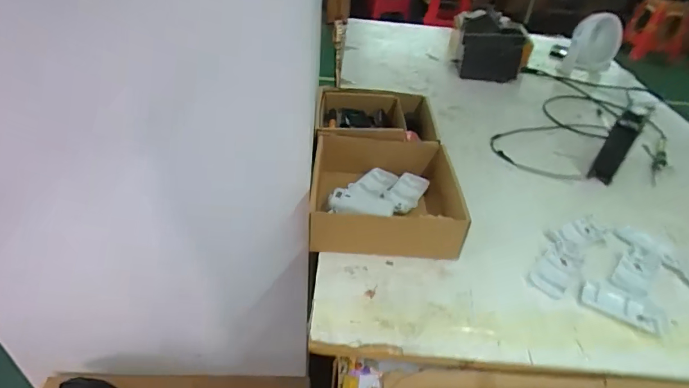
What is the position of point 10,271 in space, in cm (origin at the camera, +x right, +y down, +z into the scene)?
(-51.8, 12.0, 66.1)

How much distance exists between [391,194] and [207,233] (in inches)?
11.32

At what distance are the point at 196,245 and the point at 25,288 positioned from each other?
0.29 metres

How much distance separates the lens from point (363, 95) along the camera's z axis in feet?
2.61

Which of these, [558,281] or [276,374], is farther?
[276,374]

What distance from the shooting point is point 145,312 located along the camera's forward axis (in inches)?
28.98

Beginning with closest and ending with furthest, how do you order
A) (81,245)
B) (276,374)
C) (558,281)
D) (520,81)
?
(558,281), (81,245), (276,374), (520,81)

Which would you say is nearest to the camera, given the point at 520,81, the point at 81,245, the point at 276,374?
the point at 81,245

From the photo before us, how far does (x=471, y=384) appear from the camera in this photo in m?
0.45

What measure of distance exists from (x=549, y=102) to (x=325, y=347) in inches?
32.12

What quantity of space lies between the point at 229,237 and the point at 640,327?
1.820 feet

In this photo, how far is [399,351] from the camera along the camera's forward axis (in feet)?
1.53

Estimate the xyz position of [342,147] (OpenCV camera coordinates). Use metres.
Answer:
(-0.003, -0.075, 0.683)

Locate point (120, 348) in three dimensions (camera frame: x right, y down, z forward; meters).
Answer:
(-0.415, 0.286, 0.788)

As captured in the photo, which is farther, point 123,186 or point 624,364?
point 123,186

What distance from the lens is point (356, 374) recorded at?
462 millimetres

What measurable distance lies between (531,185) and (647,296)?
235 millimetres

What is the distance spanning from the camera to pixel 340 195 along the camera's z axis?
24.35 inches

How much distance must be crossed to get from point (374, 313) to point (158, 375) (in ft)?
1.84

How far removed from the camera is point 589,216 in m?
0.65

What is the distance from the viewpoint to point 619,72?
120.7 centimetres

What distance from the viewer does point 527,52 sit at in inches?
42.59

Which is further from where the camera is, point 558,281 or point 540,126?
point 540,126
